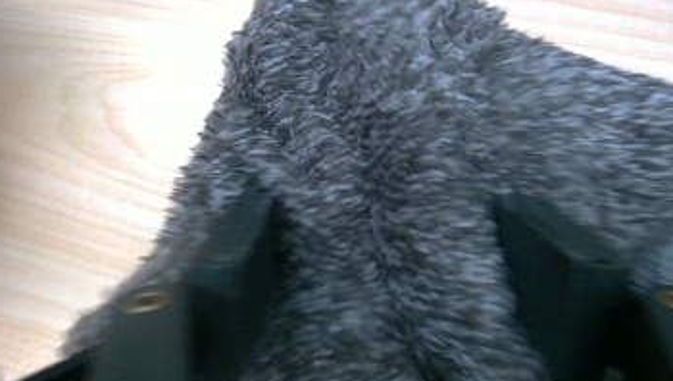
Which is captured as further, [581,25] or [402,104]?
[581,25]

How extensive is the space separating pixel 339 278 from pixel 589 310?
1.86 inches

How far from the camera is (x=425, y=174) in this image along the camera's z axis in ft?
0.31

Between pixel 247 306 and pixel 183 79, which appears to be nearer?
pixel 247 306

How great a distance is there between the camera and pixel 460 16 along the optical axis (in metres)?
0.12

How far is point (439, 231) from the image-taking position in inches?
3.58

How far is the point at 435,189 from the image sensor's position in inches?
3.72

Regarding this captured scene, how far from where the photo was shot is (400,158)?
0.10m

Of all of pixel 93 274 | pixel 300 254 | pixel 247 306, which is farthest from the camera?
pixel 93 274

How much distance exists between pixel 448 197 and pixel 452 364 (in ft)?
0.12

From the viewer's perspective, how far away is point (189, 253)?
0.09 m

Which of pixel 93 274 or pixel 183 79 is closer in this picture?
pixel 93 274

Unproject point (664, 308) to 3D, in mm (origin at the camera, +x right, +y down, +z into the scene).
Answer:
(48, 17, 59)

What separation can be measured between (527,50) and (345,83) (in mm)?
51

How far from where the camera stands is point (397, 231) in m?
0.09

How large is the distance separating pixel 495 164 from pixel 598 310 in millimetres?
41

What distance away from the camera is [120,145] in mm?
129

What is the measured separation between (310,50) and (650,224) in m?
0.09

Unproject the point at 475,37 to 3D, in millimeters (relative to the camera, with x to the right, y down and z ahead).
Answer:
(39, -43, 116)

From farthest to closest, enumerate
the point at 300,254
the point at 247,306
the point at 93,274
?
the point at 93,274, the point at 300,254, the point at 247,306

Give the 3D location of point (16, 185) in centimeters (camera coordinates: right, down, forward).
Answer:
(-9.5, -0.1, 12.6)

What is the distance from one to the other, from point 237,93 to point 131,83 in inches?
1.90

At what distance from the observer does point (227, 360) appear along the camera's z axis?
69 millimetres
